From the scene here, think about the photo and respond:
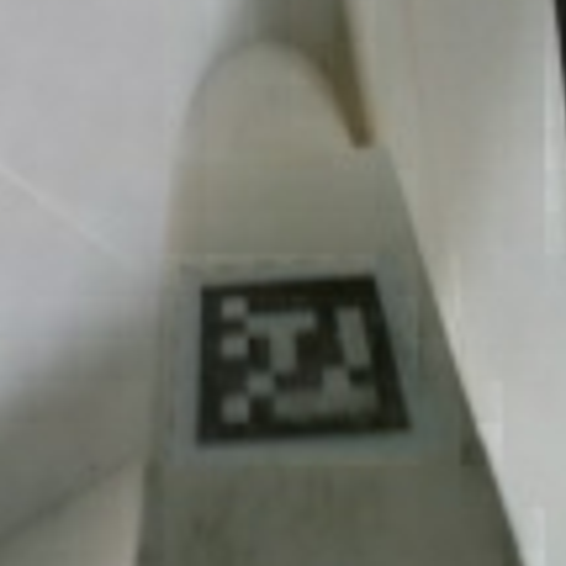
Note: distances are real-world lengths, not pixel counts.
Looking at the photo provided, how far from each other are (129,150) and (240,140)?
0.03 meters

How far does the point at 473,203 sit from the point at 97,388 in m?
0.07

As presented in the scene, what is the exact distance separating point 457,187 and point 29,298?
77 millimetres

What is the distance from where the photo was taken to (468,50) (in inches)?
4.83

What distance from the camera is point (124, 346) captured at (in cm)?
15.5

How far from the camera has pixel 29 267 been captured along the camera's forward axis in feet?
0.49

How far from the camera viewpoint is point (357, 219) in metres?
0.10

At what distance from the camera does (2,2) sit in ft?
0.46

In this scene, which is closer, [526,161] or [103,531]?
[526,161]

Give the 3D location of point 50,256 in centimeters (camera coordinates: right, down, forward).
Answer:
(-4.2, -0.3, 15.0)

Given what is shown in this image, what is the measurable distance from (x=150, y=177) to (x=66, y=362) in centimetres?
2.6

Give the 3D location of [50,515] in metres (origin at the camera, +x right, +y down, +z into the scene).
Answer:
(-0.045, 0.025, 0.160)

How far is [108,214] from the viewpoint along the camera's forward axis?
0.15 m

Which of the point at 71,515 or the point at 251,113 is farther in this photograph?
the point at 71,515

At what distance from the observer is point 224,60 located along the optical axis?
0.15 metres

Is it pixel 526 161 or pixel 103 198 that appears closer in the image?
pixel 526 161

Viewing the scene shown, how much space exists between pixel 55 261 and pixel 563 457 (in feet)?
0.29

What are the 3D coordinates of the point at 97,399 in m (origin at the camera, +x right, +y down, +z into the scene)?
(-0.035, 0.012, 0.157)

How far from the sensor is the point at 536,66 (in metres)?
0.12

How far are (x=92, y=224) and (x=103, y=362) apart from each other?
0.050ft

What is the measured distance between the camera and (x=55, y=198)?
14.8cm
